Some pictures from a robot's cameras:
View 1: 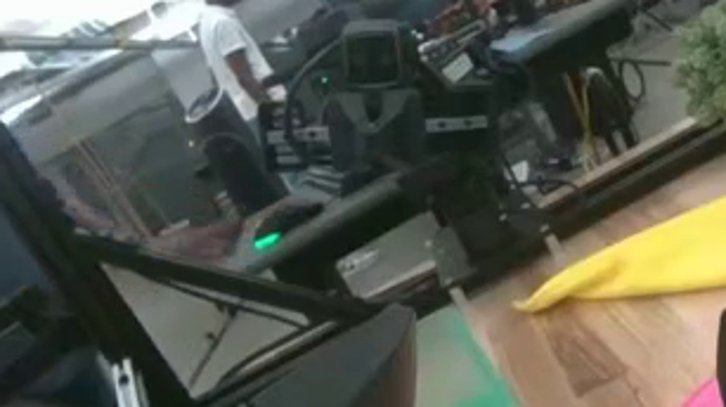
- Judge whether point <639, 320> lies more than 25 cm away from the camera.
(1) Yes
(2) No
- (1)
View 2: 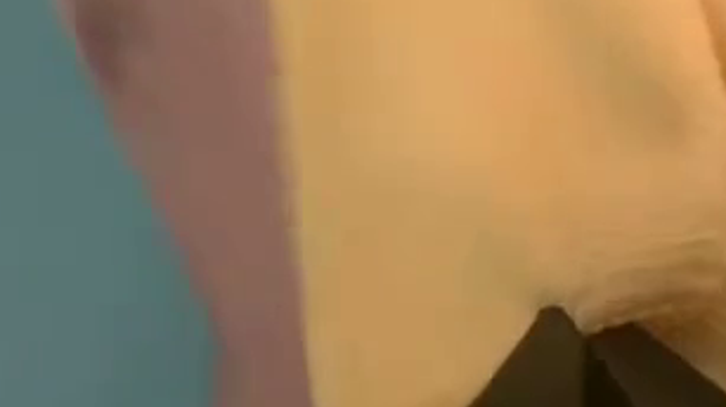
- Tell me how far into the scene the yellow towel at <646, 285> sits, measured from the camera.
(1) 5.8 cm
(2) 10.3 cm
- (2)
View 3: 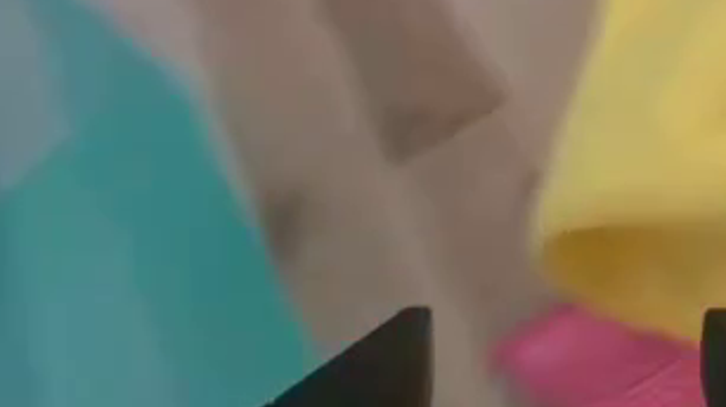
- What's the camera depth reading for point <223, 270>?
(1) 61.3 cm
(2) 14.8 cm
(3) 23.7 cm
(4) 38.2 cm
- (3)
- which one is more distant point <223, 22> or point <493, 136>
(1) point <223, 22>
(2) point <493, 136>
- (1)
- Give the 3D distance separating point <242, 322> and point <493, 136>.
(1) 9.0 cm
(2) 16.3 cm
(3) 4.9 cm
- (1)
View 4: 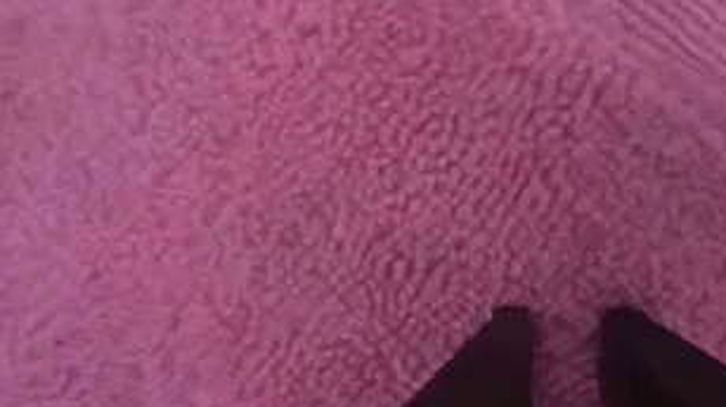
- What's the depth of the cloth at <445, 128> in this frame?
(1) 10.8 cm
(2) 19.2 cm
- (1)
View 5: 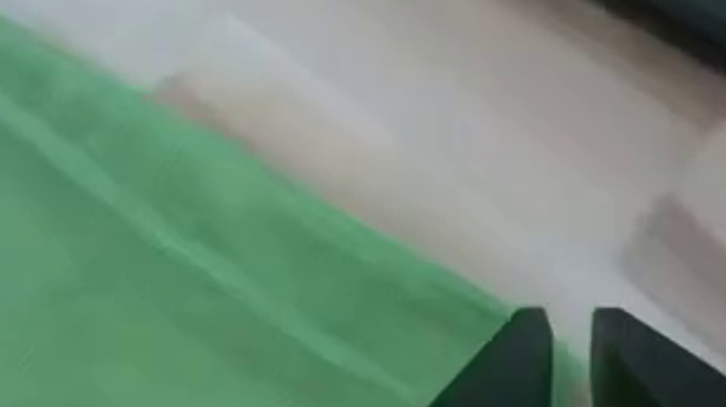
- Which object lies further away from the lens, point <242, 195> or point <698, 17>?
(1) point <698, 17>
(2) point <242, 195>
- (2)
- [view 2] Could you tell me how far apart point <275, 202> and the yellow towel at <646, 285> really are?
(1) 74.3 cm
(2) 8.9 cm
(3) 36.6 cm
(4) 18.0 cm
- (2)
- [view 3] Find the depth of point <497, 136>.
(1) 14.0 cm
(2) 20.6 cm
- (2)
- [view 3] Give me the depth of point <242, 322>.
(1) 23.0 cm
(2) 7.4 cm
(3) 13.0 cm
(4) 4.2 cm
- (1)
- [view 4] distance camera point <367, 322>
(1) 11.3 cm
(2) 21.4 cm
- (1)
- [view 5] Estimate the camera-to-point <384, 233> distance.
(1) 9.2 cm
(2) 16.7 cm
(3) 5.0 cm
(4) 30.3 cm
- (2)
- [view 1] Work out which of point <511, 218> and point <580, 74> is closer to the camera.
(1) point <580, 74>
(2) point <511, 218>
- (2)
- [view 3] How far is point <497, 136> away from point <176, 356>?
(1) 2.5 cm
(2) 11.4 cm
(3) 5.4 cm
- (2)
